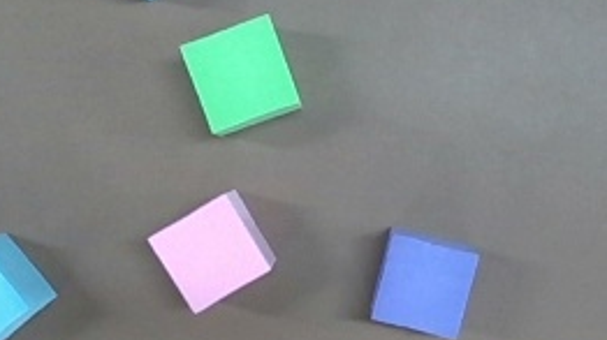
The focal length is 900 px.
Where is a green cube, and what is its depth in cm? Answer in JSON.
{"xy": [242, 72], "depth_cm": 57.8}
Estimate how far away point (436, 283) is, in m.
0.597
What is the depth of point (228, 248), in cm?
59.4
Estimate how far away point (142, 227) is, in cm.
65.5
